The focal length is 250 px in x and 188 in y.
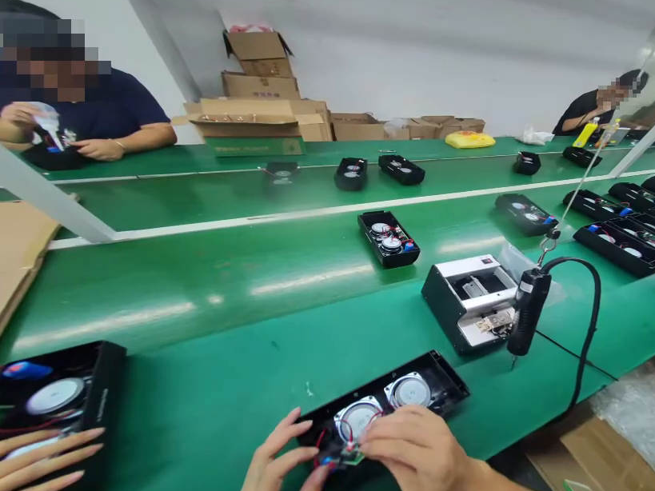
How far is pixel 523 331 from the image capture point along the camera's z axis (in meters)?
0.308

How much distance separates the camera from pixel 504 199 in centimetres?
74.5

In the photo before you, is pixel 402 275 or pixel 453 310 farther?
pixel 402 275

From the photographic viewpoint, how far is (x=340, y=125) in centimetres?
276.4

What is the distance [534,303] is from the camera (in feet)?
0.934

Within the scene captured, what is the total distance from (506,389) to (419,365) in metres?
0.160

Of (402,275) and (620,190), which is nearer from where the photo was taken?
(402,275)

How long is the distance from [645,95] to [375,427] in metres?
6.113

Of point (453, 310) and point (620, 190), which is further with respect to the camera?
point (620, 190)

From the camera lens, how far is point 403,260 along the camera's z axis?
59.3 cm

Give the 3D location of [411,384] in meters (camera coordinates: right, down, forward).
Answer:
(0.121, 0.278, 0.346)

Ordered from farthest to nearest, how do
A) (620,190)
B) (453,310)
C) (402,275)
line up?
1. (620,190)
2. (402,275)
3. (453,310)

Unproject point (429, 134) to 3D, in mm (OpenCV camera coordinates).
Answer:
(1091, -1626, 2656)

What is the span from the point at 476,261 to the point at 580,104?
7.779ft

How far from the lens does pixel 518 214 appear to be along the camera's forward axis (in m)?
0.682

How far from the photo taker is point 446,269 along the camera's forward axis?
0.396 metres

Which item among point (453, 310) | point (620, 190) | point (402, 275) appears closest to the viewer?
point (453, 310)

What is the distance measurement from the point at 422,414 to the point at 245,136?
1313 mm

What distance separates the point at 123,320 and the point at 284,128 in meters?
1.001

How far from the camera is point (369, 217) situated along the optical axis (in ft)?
2.247

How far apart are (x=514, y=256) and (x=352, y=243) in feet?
1.384

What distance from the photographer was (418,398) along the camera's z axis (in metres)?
0.322

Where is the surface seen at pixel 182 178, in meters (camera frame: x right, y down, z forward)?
(-0.482, -0.311, 1.143)
